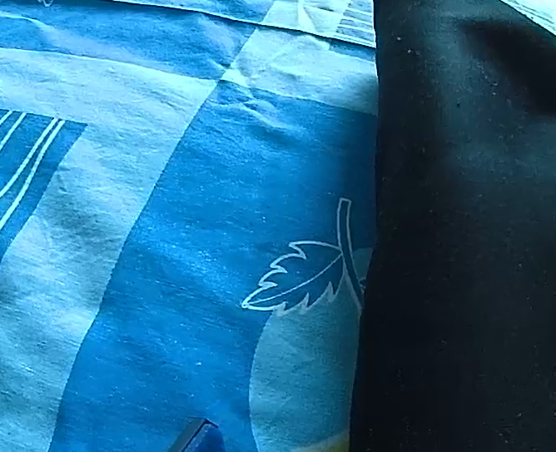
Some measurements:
**Question:** Of the two, the point at column 517, row 136 and the point at column 359, row 57, which is closest to the camera?
**Answer:** the point at column 517, row 136

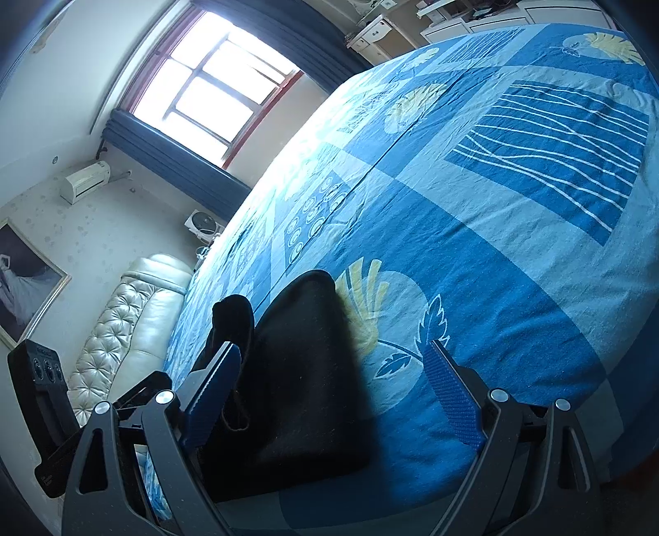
**Question:** Of the two, the point at column 328, row 71 and the point at column 394, row 445, which is closest to the camera?
**Answer:** the point at column 394, row 445

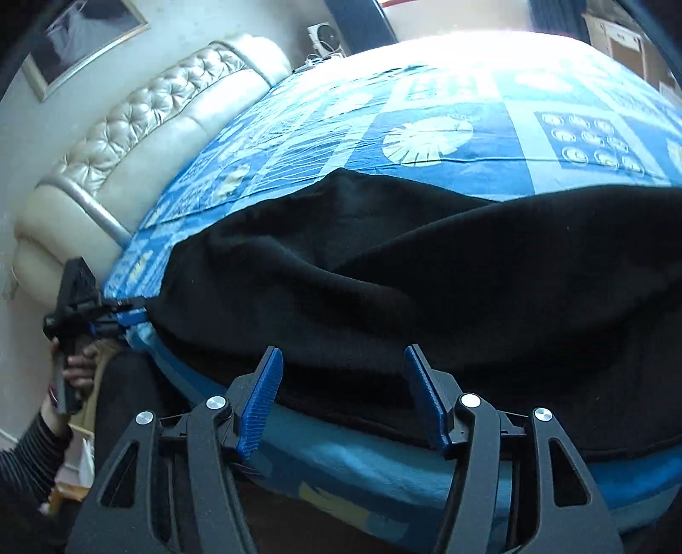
**Question:** Of the two, the point at column 299, row 333 and the point at column 293, row 174, which is closest to the camera?
**Answer:** the point at column 299, row 333

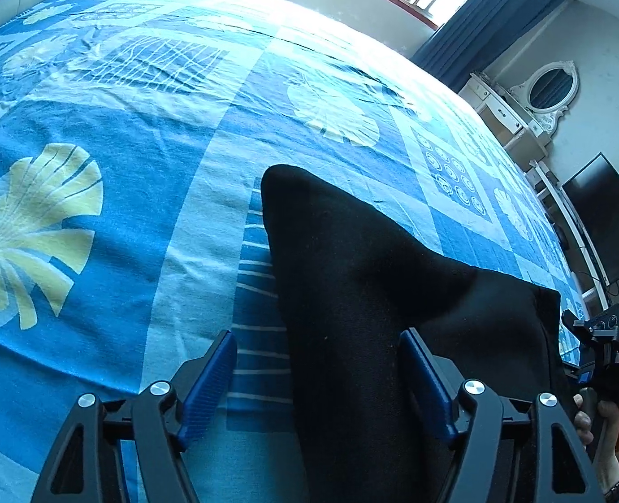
**Question:** Of the two, the point at column 386, row 51 and the point at column 284, row 257, which is closest to the camera?
**Answer:** the point at column 284, row 257

